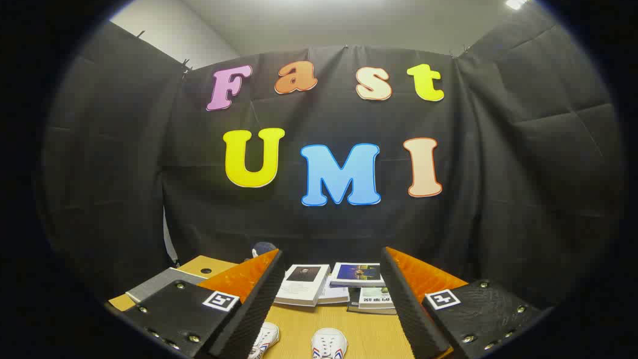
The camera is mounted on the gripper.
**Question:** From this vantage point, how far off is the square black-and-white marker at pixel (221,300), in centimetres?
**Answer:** 6.7 centimetres

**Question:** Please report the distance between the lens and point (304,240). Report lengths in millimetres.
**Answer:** 863 millimetres

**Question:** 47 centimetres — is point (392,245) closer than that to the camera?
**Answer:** no

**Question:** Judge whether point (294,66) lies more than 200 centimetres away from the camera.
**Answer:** no

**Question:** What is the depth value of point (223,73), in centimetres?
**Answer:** 106.2 centimetres

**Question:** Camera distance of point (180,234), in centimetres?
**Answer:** 98.3 centimetres

